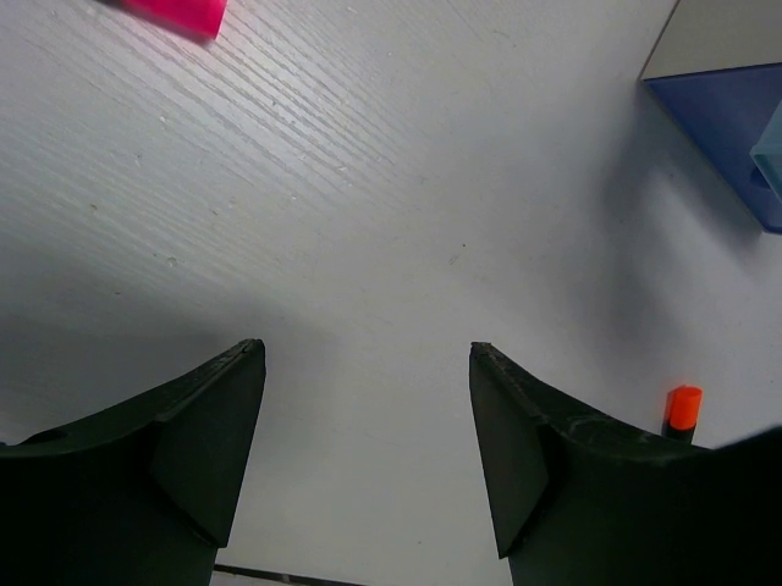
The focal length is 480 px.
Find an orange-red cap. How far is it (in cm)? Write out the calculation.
Pixel: (683, 407)
Edge pixels: (684, 386), (684, 429)
Size in pixels = 429 − 386 = 43 px
Actual size ≈ 3.7 cm
Distance = focal length × actual size ÷ size in pixels = 480 × 3.7 ÷ 43 = 41.3 cm
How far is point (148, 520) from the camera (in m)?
0.08
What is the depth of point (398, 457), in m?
0.29
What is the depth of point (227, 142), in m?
0.20
